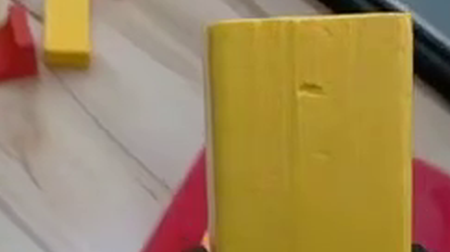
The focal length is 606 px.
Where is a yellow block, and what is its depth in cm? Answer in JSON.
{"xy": [308, 210], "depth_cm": 8.8}
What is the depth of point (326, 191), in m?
0.088
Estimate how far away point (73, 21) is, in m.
0.355
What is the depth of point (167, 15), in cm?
38.8
